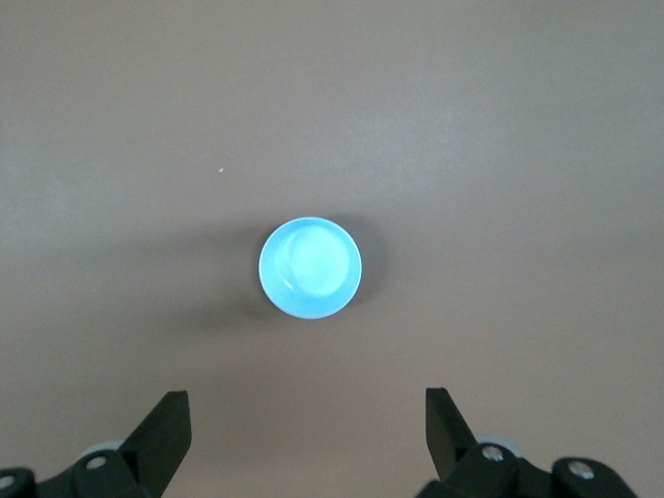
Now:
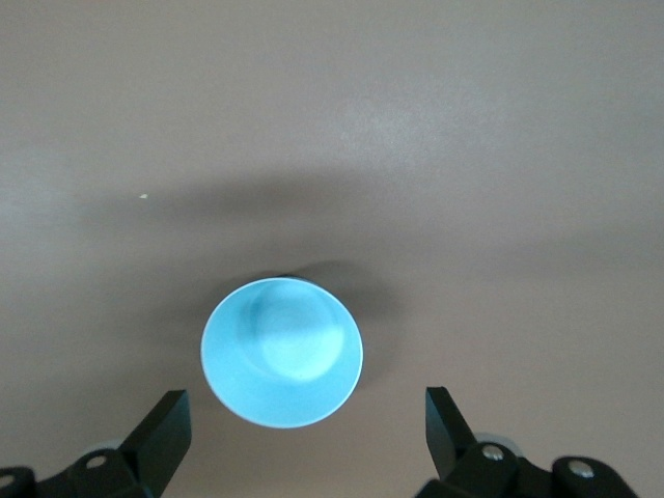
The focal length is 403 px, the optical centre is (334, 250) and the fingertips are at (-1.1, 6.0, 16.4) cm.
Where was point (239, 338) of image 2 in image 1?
[279, 260]
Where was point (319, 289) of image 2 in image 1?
[335, 227]
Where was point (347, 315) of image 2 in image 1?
[355, 251]
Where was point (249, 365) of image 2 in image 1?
[285, 280]
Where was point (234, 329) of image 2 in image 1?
[278, 251]
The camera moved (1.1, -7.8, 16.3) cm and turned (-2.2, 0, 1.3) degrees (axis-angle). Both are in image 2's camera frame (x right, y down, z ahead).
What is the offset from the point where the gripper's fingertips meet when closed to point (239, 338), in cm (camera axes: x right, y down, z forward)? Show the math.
Same point in image 1: (279, 260)
Lens distortion: small
Corrected for the turn = (279, 260) rotated by (2.2, 0, -1.3) degrees = (279, 246)
Parallax in y = 246 - 338 = -92 px
Pixels from centre = 246 - 250 = -4 px
Depth = (focal length * move down - pixels from centre * move ahead) / parallax = (403 * (-7.8) - (-4) * 16.3) / (-92) = (-3143.4 - (-65.2)) / (-92) = -3078.2 / (-92) = 33.5 cm
Right of the camera = (x - centre x) * depth / focal length = (239 - 334) * 33.5 / 403 = -7.9 cm
Down from the camera = (y - centre y) * depth / focal length = (338 - 250) * 33.5 / 403 = 7.3 cm
From the fingertips = (right, down, depth) - fingertips = (-7.9, 7.3, 33.5) - (-1.1, 6.0, 16.4) = (-6.8, 1.3, 17.1) cm
If I closed now, would that point be between the fingertips? no
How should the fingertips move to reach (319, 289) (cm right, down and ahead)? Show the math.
Same point in image 1: (335, 227)
Lens distortion: small
Corrected for the turn = (335, 227) rotated by (2.2, 0, -1.3) degrees = (334, 211)
Parallax in y = 211 - 289 = -78 px
Pixels from centre = 211 - 250 = -39 px
Depth = (focal length * move down - pixels from centre * move ahead) / parallax = (403 * (-7.8) - (-39) * 16.3) / (-78) = (-3143.4 - (-635.7)) / (-78) = -2507.7 / (-78) = 32.1 cm
Right of the camera = (x - centre x) * depth / focal length = (319 - 334) * 32.1 / 403 = -1.2 cm
Down from the camera = (y - centre y) * depth / focal length = (289 - 250) * 32.1 / 403 = 3.1 cm
From the fingertips = (right, down, depth) - fingertips = (-1.2, 3.1, 32.1) - (-1.1, 6.0, 16.4) = (-0.1, -2.9, 15.7) cm
If I closed now, would that point be between the fingertips? no
